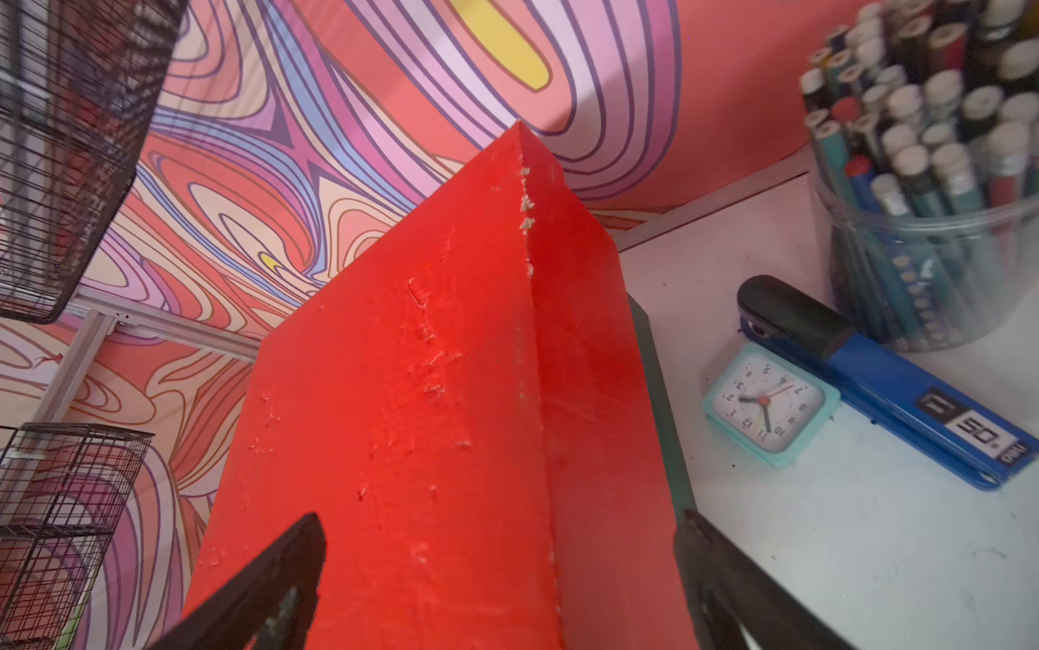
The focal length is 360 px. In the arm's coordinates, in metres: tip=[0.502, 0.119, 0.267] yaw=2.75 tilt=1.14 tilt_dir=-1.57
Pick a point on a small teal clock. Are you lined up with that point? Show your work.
Small teal clock: pixel (770, 402)
Where the gripper would land if lowered vertically: (561, 537)
Error right in the picture ≈ 0.056 m
Error up in the picture ≈ 0.080 m
Picture right, in the arm's axes = (cos(yaw), sin(yaw)) = (cos(2.75), sin(2.75)) = (-0.924, 0.382)
Picture up, in the arm's axes = (-sin(yaw), cos(yaw)) = (-0.382, -0.924)
Move = error right · picture right + error up · picture up = 0.056 · (-0.924, 0.382) + 0.080 · (-0.382, -0.924) = (-0.082, -0.053) m
Goal = tip + move = (0.502, 0.119) + (-0.082, -0.053) = (0.420, 0.066) m
Length of the move = √((-0.082)² + (-0.053)²) = 0.098 m
Lined up (within 0.02 m)? 0.098 ≥ 0.02, so no
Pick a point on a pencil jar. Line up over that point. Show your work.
Pencil jar: pixel (932, 278)
Where the gripper would land if lowered vertically: (561, 537)
Error right in the picture ≈ 0.134 m
Error up in the picture ≈ 0.098 m
Picture right, in the arm's axes = (cos(yaw), sin(yaw)) = (cos(2.75), sin(2.75)) = (-0.924, 0.382)
Picture up, in the arm's axes = (-sin(yaw), cos(yaw)) = (-0.382, -0.924)
Move = error right · picture right + error up · picture up = 0.134 · (-0.924, 0.382) + 0.098 · (-0.382, -0.924) = (-0.161, -0.039) m
Goal = tip + move = (0.502, 0.119) + (-0.161, -0.039) = (0.341, 0.080) m
Length of the move = √((-0.161)² + (-0.039)²) = 0.166 m
Lined up already (within 0.02 m)? 0.166 ≥ 0.02, so no
